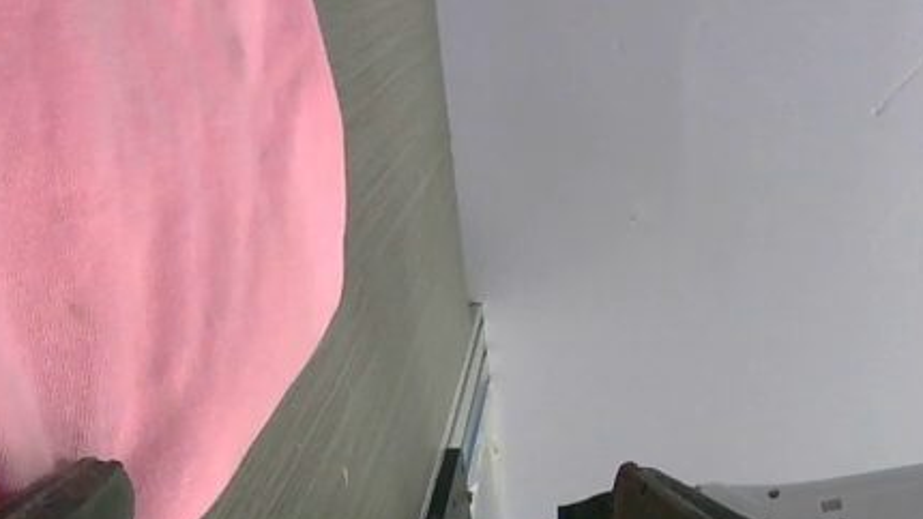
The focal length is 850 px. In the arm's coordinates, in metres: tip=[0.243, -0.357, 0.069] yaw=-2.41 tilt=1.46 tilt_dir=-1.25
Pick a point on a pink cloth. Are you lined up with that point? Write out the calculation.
Pink cloth: at (22, 134)
Going straight down, the gripper lands at: (166, 491)
Gap right in the image ~ -0.045 m
Gap up in the image ~ 0.051 m
Image right, in the arm's axes = (cos(yaw), sin(yaw)) = (cos(-2.41), sin(-2.41)) = (-0.744, -0.668)
Image up, in the arm's axes = (-sin(yaw), cos(yaw)) = (0.668, -0.744)
Move = gap right * image right + gap up * image up = -0.045 * (-0.744, -0.668) + 0.051 * (0.668, -0.744) = (0.068, -0.008) m
New position = tip + move = (0.243, -0.357) + (0.068, -0.008) = (0.311, -0.365) m
Distance to move = sqrt(0.068**2 + (-0.008)**2) = 0.068 m
Lined up (within 0.02 m)? 0.068 >= 0.02, so no
